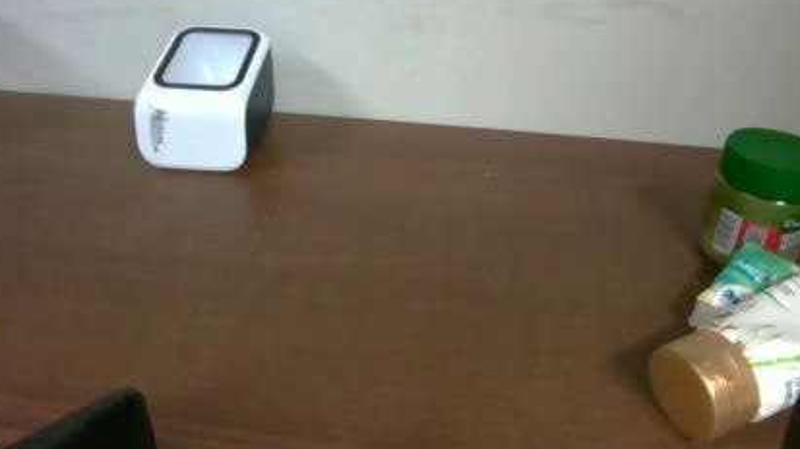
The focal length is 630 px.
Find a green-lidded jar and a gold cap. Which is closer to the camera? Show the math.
Green-lidded jar: at (773, 169), depth ≈ 39.3 cm
Gold cap: at (706, 389), depth ≈ 28.4 cm
Depths: 28.4 < 39.3
Closer to the camera: gold cap
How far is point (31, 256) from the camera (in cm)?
40.8
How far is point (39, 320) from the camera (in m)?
0.36
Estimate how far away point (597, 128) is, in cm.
62.3
